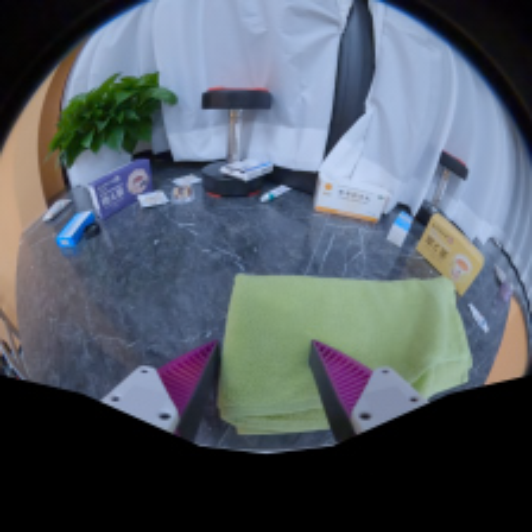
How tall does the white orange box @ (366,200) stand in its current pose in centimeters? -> 8
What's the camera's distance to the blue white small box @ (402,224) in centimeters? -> 39
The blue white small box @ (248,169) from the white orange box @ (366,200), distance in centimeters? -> 28
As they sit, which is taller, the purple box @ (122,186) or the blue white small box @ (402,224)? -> purple box
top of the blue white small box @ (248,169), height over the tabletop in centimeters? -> 7
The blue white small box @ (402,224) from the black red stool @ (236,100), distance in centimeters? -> 44
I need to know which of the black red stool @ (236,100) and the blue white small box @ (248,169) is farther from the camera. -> blue white small box
